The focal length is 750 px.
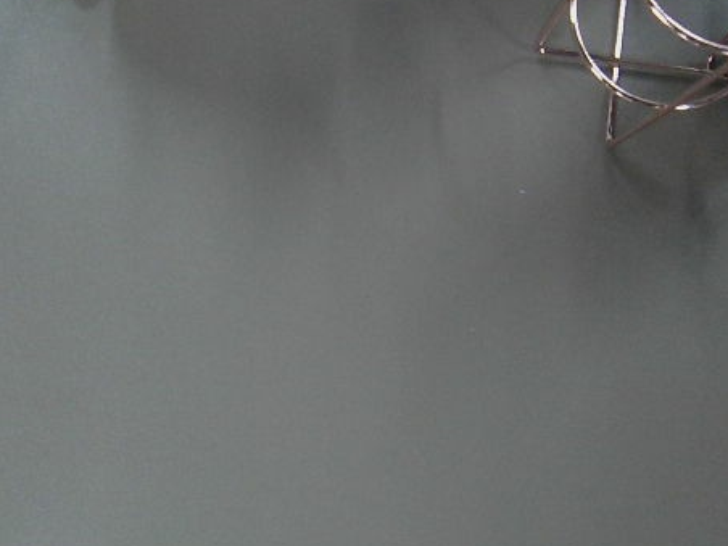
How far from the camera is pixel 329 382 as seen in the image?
377 mm

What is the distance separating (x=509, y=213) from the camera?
15.41 inches

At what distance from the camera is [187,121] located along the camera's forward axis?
0.388 m

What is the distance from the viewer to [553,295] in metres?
0.388

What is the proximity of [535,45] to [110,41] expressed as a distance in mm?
220

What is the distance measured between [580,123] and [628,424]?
15.5cm

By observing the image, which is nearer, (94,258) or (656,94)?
(94,258)

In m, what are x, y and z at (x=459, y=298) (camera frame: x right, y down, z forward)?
(0.048, 0.013, 0.385)

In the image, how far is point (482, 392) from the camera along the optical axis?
38.1 centimetres

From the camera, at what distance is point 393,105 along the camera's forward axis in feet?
1.294

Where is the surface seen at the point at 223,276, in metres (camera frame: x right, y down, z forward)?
(-0.072, 0.002, 0.380)

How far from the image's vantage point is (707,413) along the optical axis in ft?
1.265

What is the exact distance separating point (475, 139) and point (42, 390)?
256mm

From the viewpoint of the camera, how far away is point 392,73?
39.6cm

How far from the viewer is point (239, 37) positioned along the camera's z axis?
0.394m

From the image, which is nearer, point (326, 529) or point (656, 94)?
point (326, 529)

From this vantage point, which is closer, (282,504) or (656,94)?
(282,504)

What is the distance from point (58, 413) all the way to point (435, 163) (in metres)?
0.231

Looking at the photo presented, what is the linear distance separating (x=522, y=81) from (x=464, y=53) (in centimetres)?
3.3

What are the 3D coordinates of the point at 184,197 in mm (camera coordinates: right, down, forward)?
(-93, -39, 383)

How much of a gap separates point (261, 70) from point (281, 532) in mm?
237
